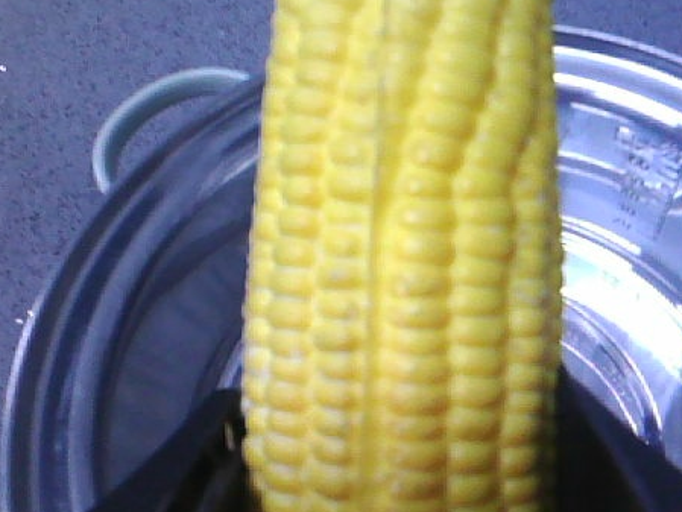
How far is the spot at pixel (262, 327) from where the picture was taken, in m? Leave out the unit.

0.092

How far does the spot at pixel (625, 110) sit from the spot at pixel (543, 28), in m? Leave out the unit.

0.159

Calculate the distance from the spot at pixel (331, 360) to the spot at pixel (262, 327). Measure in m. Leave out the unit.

0.011

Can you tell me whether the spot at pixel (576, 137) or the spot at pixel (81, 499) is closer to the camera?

spot at pixel (81, 499)

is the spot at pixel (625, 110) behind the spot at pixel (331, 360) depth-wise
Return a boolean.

True

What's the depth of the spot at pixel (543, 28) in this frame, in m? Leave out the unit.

0.095

